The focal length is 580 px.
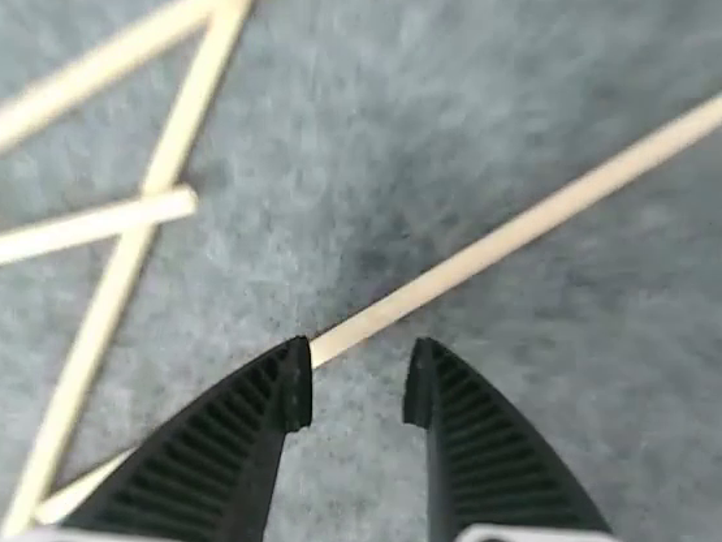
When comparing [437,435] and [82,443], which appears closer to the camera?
[437,435]

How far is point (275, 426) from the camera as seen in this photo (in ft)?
0.366

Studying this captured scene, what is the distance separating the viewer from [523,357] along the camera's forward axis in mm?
140

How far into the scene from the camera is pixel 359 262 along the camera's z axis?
13.6 centimetres

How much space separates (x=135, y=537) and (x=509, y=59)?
0.114 meters

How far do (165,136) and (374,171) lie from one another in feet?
0.154

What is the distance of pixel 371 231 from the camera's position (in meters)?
0.135

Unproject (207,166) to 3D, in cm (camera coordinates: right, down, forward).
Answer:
(-3.5, -2.4, 13.2)

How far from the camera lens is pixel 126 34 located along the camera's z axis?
0.127 meters

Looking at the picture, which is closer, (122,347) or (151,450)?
(151,450)

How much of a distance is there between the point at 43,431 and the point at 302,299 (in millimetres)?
71

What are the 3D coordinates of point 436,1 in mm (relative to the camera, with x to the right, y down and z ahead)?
(16, -58, 127)

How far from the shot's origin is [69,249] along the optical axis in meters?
0.135

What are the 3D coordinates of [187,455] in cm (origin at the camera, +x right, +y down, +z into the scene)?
(-2.8, 2.9, 9.4)

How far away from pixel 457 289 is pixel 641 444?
6.0 centimetres

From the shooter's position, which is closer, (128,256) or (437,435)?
(437,435)

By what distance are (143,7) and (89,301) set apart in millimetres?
67

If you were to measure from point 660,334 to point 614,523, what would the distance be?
5.0 centimetres

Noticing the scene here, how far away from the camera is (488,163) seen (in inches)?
5.20

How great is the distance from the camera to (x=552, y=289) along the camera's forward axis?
0.137 metres

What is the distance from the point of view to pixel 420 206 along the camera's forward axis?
0.134 metres
